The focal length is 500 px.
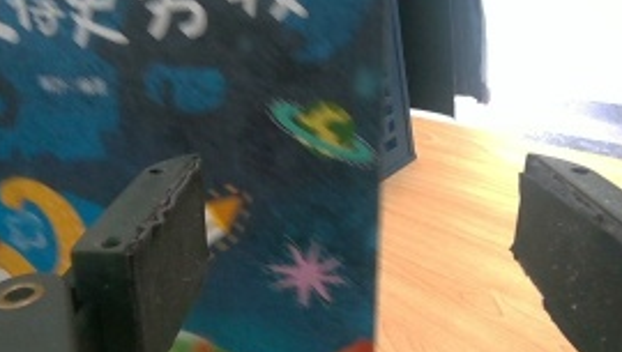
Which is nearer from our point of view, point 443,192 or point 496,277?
point 496,277

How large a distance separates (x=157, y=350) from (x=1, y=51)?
12.4 centimetres

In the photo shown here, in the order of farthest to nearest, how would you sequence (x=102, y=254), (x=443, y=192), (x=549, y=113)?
(x=549, y=113) → (x=443, y=192) → (x=102, y=254)

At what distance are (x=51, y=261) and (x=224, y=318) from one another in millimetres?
65

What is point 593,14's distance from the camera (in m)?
1.595

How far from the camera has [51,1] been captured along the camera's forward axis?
0.471ft

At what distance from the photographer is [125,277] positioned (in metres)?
0.068

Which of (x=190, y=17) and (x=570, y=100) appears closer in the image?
(x=190, y=17)

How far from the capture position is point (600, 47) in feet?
5.447

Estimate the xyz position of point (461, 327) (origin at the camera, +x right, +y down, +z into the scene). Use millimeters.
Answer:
(94, 94, 313)

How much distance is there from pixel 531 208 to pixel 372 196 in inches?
2.07

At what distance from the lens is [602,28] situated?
161.1cm

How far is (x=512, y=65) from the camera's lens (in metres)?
1.934

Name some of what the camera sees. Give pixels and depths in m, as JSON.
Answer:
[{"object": "book", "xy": [118, 56], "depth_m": 0.145}]

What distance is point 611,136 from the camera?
169.5cm

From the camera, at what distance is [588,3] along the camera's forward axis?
1.579m

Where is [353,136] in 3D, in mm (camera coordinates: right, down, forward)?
(12, -11, 136)

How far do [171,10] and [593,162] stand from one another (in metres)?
0.419
